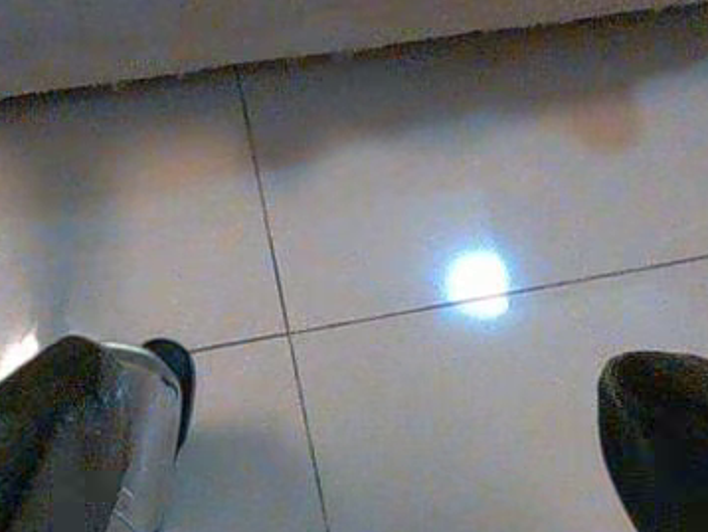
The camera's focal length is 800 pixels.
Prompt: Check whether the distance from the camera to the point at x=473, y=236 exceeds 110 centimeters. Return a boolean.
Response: false

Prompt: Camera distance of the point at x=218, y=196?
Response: Depth: 72.4 centimeters.

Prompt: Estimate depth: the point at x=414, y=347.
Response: Roughly 73.3 centimeters from the viewpoint.

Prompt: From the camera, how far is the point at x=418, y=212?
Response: It's 75.6 centimeters away.

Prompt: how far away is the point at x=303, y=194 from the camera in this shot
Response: The depth is 73.9 centimeters.

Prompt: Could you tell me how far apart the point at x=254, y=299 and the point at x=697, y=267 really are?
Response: Around 43.6 centimeters.

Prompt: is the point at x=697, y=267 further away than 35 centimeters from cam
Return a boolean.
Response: true

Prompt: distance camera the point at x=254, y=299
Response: 71.6 centimeters from the camera.

